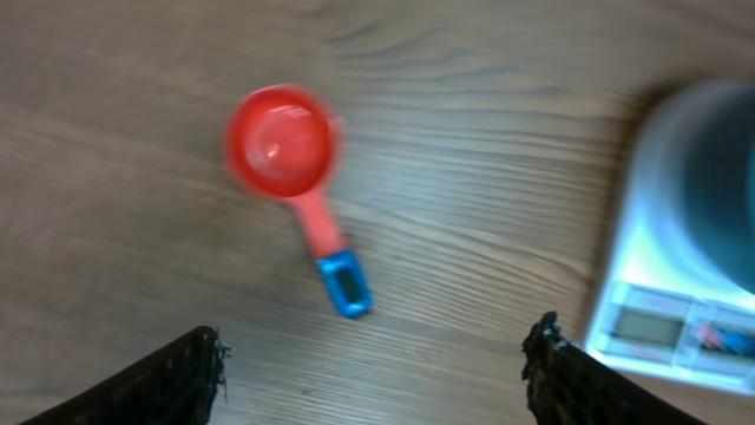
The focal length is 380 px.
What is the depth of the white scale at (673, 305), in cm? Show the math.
True size ≈ 20.7 cm
Edges: (669, 102), (669, 378)
Size in pixels = 378 - 102 = 276 px
Distance = focal length * true size / size in pixels = 380 * 20.7 / 276 = 28.5 cm
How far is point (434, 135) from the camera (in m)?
0.27
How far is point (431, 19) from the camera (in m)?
0.27
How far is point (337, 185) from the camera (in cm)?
26.0
